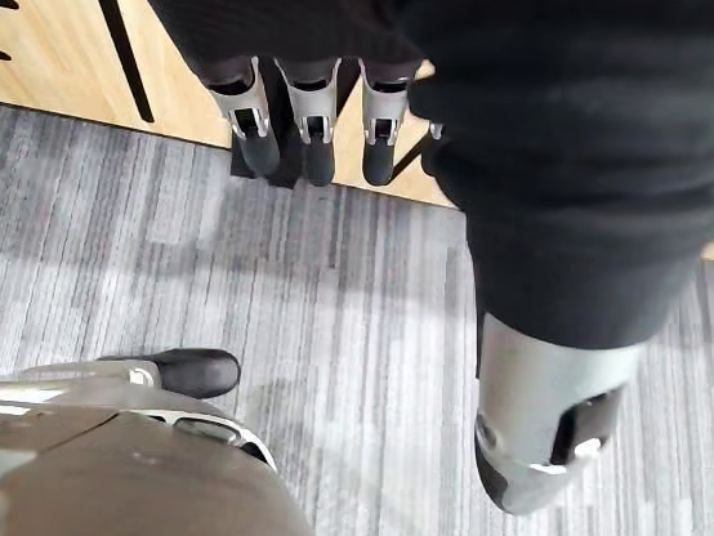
Q: Check whether the distance from the camera to the surface at (253, 527) is below 30 cm. Write 1 for yes and 0 for no.
A: 1
Q: Check whether the distance from the camera to the surface at (110, 512) is below 6 cm. Write 1 for yes and 0 for no.
A: 0
Q: Check whether the distance from the camera to the surface at (660, 347) is below 190 cm. Write 1 for yes and 0 for no.
A: 1
Q: Check whether the distance from the camera to the surface at (547, 246) is below 8 cm. Write 1 for yes and 0 for no.
A: 1
Q: Check whether the distance from the camera to the surface at (364, 275) is below 160 cm. Write 1 for yes and 0 for no.
A: 1
Q: Check whether the distance from the camera to the surface at (686, 476) is below 200 cm. Write 1 for yes and 0 for no.
A: 1
